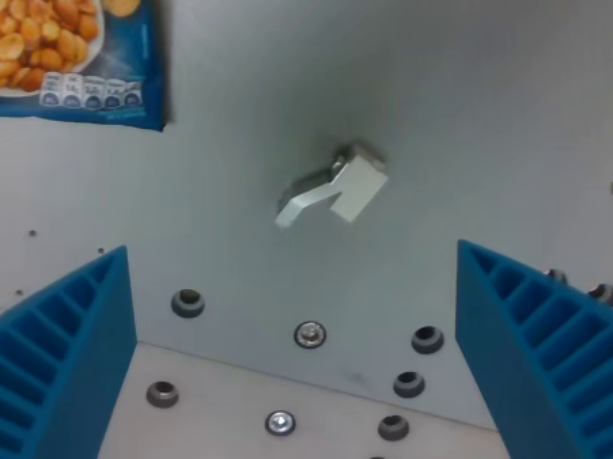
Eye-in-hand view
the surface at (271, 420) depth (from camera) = 47.0cm
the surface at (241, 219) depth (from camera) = 42.3cm
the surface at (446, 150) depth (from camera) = 41.4cm
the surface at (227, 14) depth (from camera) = 38.3cm
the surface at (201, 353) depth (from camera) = 45.2cm
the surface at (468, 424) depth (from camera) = 47.6cm
